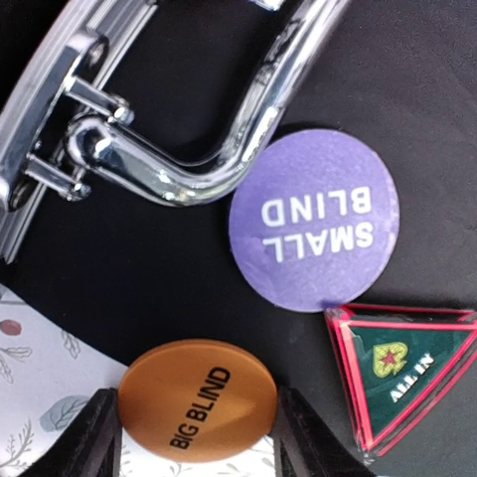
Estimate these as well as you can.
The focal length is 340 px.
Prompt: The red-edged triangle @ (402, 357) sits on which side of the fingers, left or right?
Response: right

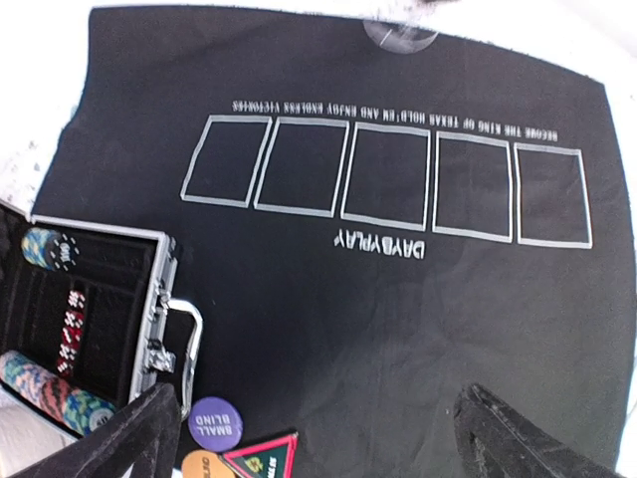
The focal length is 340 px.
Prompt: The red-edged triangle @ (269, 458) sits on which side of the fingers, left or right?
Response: left

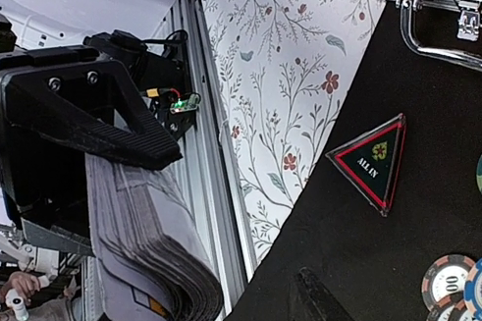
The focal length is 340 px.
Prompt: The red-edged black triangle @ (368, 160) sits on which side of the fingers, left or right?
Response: right

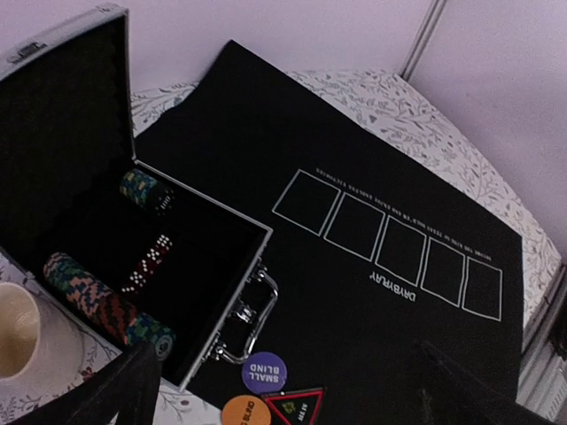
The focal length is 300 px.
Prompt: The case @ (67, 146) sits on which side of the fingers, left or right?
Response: left

